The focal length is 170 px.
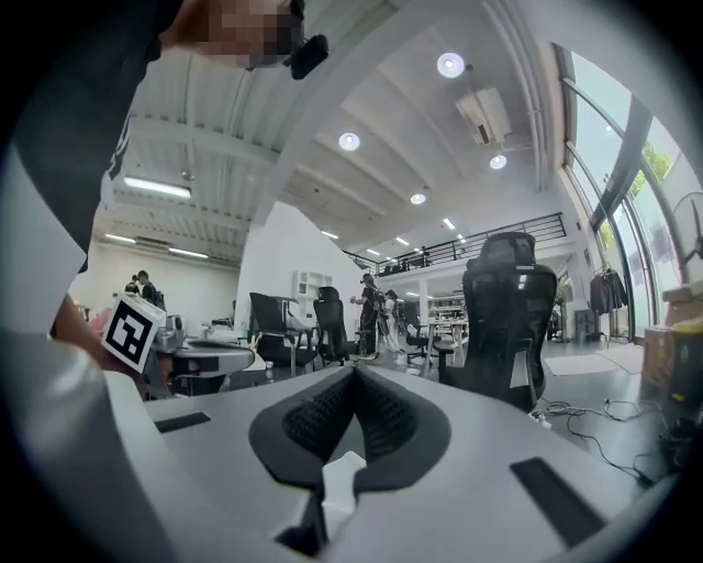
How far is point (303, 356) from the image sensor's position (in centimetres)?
141.9

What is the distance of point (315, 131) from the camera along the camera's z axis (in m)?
1.238

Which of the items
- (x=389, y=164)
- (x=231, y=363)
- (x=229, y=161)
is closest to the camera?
(x=231, y=363)

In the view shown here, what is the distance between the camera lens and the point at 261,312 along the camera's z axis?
1472 mm

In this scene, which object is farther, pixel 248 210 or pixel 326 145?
pixel 326 145

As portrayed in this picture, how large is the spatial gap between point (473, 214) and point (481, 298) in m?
6.426

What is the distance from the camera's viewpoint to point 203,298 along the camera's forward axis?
12.481 feet

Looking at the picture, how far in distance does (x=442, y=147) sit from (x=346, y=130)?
2.993 metres

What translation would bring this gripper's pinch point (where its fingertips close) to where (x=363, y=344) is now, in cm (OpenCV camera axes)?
(10.7, 72.7, 195.0)

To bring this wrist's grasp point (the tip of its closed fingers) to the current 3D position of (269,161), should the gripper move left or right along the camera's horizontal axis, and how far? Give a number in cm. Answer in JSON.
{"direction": "left", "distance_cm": 100.0}

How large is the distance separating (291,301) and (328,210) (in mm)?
5610

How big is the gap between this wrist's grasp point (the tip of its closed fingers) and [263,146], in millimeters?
2455

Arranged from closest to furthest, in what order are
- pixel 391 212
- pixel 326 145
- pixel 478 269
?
pixel 478 269 → pixel 326 145 → pixel 391 212

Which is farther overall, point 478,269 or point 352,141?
point 352,141

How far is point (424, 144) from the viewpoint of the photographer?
4.045m

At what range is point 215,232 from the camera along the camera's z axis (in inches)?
129.55

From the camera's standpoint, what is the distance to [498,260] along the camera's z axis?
62.3 cm

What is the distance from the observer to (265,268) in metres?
3.352

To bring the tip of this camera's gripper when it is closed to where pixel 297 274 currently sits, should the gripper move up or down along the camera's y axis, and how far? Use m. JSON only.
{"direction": "up", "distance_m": 0.281}

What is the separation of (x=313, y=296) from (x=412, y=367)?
281.5 cm

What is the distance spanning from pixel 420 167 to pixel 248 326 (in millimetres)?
6760

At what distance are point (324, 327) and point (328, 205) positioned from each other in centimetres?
623.5

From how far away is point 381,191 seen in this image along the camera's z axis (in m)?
6.272

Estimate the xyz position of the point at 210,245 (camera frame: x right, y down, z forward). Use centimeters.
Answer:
(-397.6, -104.2, 367.9)

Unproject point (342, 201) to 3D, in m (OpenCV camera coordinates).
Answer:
(-0.551, -3.460, 6.616)

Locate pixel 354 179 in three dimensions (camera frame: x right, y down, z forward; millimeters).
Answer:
(-36, -3907, 5683)

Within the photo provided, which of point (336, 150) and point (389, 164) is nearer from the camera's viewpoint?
point (336, 150)
